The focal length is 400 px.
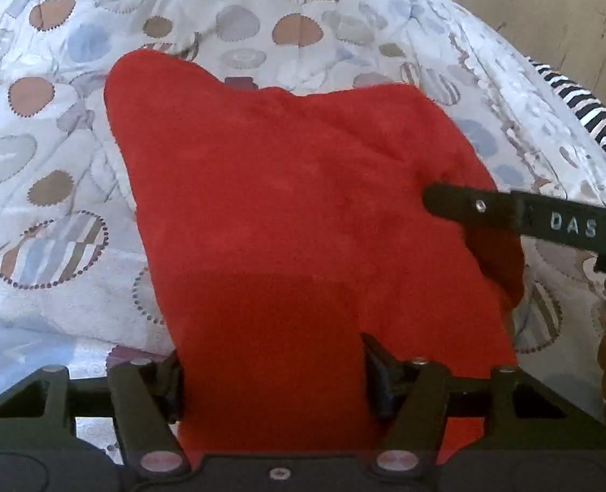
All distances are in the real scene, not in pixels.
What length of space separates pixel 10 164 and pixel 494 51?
2.123 ft

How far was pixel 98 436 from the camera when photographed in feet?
0.526

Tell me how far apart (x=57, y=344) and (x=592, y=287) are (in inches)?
14.46

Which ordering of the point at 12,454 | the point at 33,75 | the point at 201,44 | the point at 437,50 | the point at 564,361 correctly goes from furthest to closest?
the point at 437,50, the point at 201,44, the point at 33,75, the point at 564,361, the point at 12,454

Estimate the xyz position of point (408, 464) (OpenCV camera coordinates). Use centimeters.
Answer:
(1.8, 3.6, 5.8)

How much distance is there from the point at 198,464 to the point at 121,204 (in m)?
0.242

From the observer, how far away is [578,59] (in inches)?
31.22

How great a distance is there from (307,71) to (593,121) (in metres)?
0.548

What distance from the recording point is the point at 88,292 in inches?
8.17

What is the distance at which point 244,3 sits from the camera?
43.9cm

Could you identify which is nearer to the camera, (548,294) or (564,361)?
(564,361)

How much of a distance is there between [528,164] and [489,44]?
0.295 m

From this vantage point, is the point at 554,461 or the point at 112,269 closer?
the point at 554,461

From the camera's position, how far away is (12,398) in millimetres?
69

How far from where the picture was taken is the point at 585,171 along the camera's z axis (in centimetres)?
37.0

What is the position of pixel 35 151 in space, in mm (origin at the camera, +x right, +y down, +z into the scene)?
(-227, -82, 283)

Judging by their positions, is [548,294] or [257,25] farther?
[257,25]

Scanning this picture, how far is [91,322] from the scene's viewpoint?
0.642 feet

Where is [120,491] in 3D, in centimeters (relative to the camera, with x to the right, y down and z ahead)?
(-2.7, 3.7, 4.8)

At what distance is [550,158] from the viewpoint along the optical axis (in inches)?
14.81

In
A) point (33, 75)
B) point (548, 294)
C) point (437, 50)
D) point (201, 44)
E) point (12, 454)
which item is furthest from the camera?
point (437, 50)

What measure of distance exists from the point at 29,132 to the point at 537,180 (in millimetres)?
490

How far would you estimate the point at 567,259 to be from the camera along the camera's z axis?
277 mm
